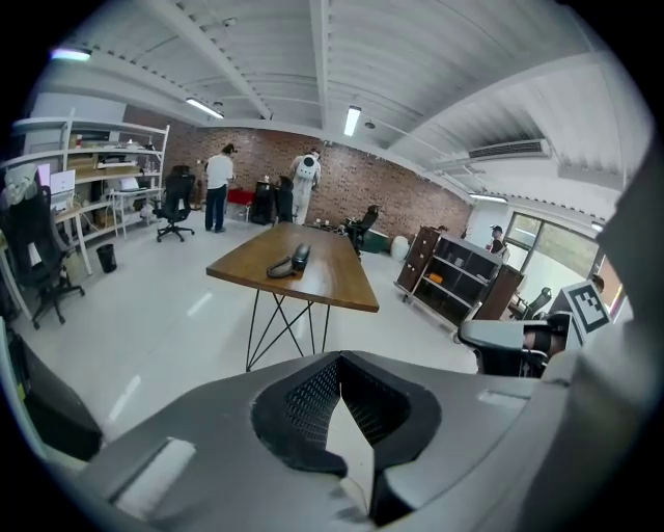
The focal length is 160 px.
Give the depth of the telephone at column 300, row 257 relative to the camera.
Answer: 55.2 cm
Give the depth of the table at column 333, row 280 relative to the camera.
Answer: 55.4 cm
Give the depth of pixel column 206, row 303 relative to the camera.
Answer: 102.9 cm
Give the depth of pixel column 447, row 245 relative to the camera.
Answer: 173.1 cm
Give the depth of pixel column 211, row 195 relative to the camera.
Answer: 204.3 cm
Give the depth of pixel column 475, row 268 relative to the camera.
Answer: 145.6 cm
